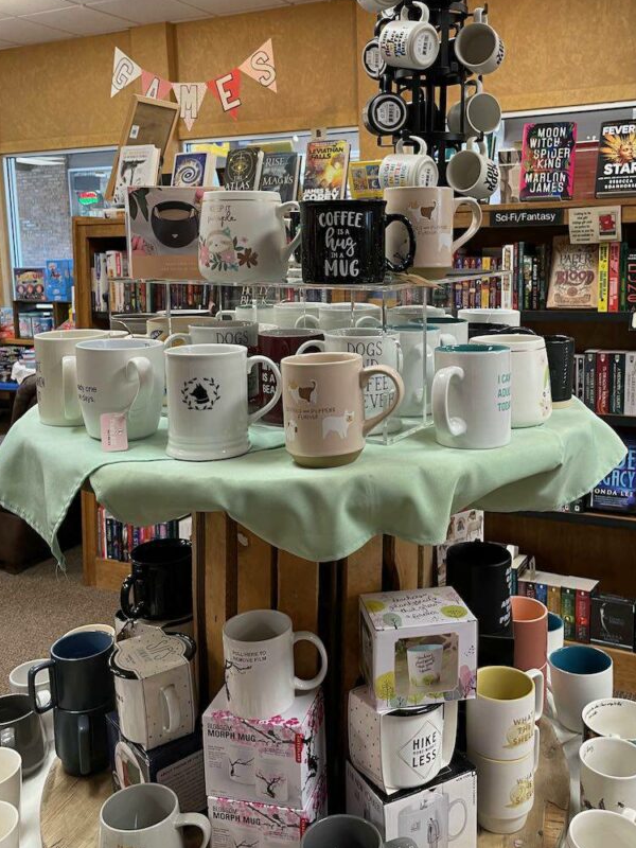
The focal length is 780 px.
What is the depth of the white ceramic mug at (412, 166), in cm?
138.5
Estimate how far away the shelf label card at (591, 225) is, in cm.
260.2
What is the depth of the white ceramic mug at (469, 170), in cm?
159.2
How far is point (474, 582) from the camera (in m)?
1.316
